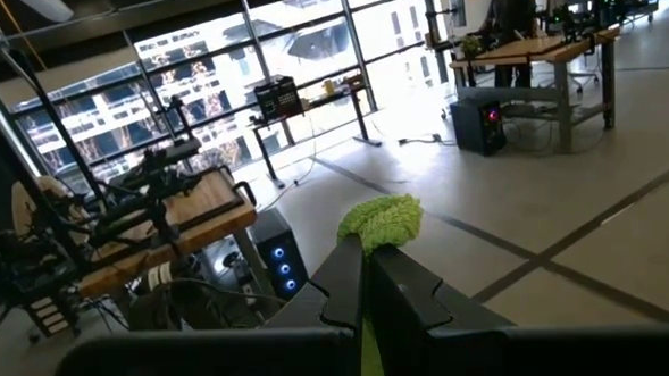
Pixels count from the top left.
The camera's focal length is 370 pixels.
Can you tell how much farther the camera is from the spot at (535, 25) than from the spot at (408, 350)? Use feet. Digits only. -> 11.8
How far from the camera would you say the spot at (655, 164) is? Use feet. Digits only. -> 8.7
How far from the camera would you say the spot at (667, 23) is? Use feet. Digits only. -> 17.1
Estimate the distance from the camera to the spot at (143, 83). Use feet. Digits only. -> 14.7
